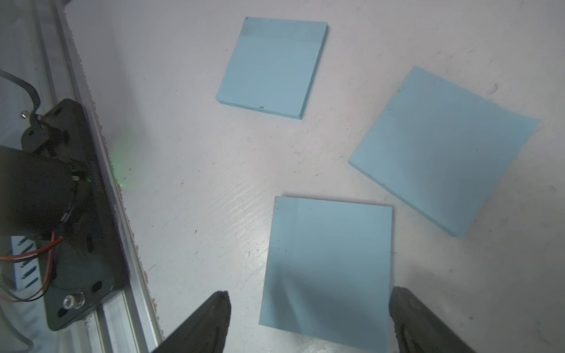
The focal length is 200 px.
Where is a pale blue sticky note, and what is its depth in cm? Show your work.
Pixel: (328, 268)
Edges: (266, 269), (392, 280)
Apparent size = √((392 - 266)² + (280 - 269)²) = 126 px
Physical size ≈ 7.9 cm
Depth = focal length × physical size / apparent size = 200 × 7.9 / 126 = 12.5 cm
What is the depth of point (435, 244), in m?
0.119
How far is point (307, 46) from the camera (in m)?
0.161
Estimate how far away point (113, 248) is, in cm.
16.1
